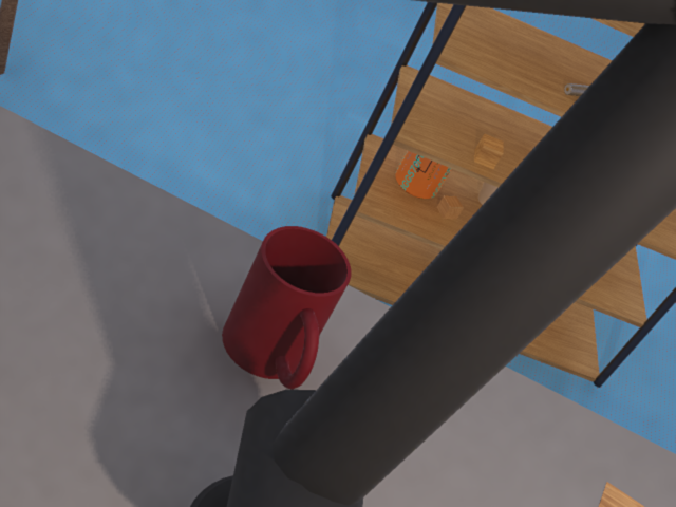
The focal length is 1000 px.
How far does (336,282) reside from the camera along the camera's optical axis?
0.726 meters

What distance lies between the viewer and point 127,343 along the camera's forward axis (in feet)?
2.336

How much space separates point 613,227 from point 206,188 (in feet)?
5.069

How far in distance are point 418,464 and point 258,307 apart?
168 millimetres

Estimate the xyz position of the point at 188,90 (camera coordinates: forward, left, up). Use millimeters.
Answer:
(2082, 311, 340)

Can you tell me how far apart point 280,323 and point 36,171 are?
0.828 ft

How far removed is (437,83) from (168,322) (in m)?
1.155

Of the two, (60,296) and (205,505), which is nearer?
(205,505)

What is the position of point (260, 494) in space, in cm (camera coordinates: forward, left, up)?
(51.8, 4.0, -12.5)

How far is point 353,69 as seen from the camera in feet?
7.837

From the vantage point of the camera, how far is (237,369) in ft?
2.406

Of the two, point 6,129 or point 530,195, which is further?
point 6,129

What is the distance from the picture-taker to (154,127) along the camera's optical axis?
195.6 centimetres

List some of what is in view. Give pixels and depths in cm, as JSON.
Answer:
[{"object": "mug", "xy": [284, 308], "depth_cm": 68.8}]

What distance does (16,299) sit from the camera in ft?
2.306

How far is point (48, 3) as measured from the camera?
2.112 metres

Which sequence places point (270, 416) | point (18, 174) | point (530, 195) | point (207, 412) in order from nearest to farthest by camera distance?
1. point (530, 195)
2. point (270, 416)
3. point (207, 412)
4. point (18, 174)

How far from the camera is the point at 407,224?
174.7 centimetres
